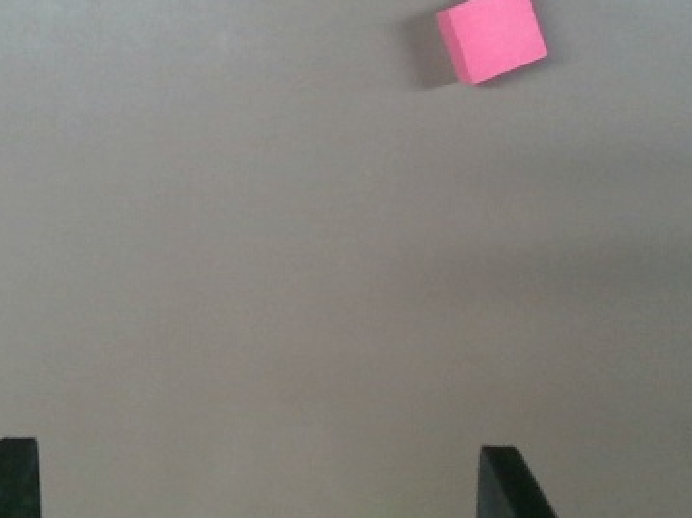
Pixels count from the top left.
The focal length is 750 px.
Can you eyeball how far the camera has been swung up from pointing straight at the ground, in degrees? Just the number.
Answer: 16
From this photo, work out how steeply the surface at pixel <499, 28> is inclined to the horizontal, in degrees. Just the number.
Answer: 2
